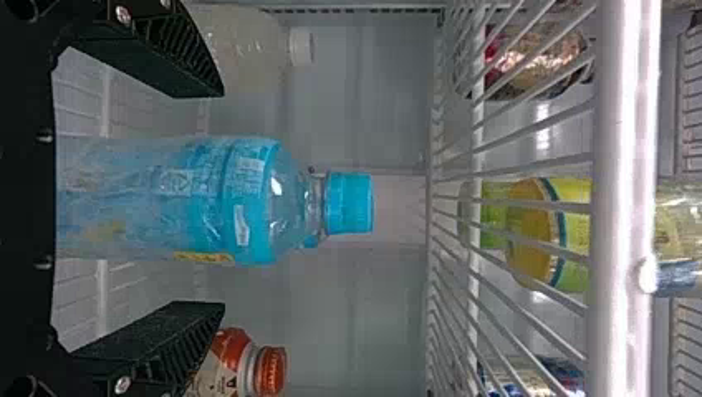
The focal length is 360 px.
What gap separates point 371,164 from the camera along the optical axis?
0.452 meters

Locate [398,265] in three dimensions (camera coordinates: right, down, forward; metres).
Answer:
(0.052, 0.087, 0.454)

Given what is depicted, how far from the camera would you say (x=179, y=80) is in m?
0.159

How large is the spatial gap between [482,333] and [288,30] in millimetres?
270

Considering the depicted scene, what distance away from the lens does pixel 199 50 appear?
0.524ft

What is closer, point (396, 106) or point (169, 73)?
point (169, 73)

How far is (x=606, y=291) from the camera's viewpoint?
0.099 metres

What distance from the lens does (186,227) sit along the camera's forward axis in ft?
0.509

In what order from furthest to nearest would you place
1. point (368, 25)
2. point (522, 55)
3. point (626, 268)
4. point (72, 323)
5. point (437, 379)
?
point (368, 25)
point (437, 379)
point (522, 55)
point (72, 323)
point (626, 268)

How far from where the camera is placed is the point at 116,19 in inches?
4.32

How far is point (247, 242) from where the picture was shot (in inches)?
6.20

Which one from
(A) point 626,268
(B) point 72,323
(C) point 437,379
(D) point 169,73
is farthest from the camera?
(C) point 437,379

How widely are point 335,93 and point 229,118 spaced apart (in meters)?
0.138

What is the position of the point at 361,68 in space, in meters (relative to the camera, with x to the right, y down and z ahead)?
(0.006, -0.161, 0.450)

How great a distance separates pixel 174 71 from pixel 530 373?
321mm

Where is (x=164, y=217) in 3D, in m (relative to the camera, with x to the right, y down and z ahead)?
(-0.083, 0.009, 0.154)

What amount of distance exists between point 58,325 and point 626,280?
315 mm

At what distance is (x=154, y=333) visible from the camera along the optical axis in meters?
0.132

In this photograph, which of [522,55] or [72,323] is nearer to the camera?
[72,323]

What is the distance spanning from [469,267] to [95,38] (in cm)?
24.3

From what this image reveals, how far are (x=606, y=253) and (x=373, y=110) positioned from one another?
0.376m

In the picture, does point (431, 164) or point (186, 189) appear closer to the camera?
point (186, 189)

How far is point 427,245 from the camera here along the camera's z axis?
1.420 feet
